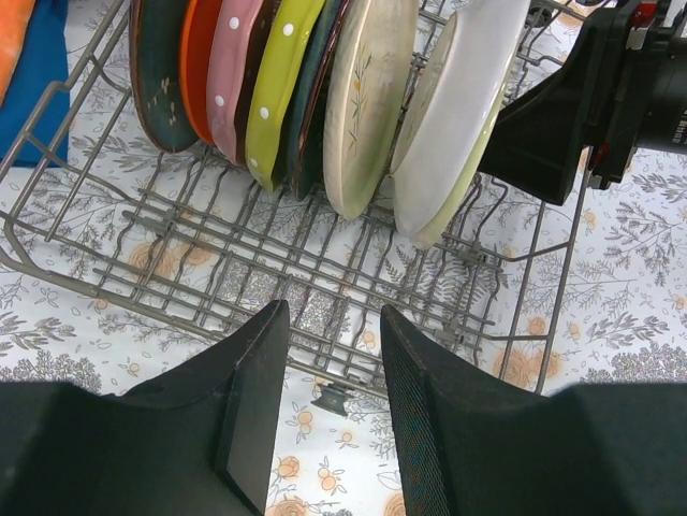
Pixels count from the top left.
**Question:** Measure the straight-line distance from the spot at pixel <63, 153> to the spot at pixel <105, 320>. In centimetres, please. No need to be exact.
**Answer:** 16

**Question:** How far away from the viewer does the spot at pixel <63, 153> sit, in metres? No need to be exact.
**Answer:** 0.38

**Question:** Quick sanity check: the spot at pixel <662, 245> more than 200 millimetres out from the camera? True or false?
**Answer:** true

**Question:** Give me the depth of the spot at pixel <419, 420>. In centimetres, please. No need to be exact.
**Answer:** 8

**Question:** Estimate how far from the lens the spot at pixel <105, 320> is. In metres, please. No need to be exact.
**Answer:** 0.37

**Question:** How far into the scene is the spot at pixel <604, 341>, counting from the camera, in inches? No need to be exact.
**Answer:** 18

